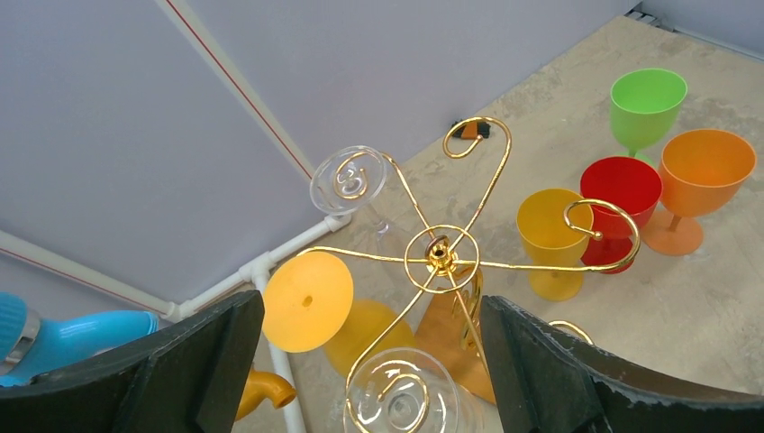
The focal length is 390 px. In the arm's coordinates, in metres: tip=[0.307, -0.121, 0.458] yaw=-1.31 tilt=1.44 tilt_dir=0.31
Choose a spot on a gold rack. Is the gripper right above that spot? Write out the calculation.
Gold rack: at (447, 266)
Where the gripper would land: (494, 418)
Offset right in the picture ~ 0.010 m (as if seen from straight overhead; perspective puts the point's pixel left of the landing spot)
Offset up in the picture ~ 0.067 m
Picture right, in the arm's axes = (cos(yaw), sin(yaw)) = (cos(-1.31), sin(-1.31)) = (0.258, -0.966)
Picture up, in the arm's axes = (-sin(yaw), cos(yaw)) = (0.966, 0.258)
Move = offset right * picture right + offset up * picture up = 0.010 * (0.258, -0.966) + 0.067 * (0.966, 0.258) = (0.067, 0.008) m
Target = tip + move = (0.307, -0.121) + (0.067, 0.008) = (0.374, -0.113) m
Length of the move = sqrt(0.067**2 + 0.008**2) = 0.067 m
Lined up (within 0.02 m)? 0.067 >= 0.02, so no
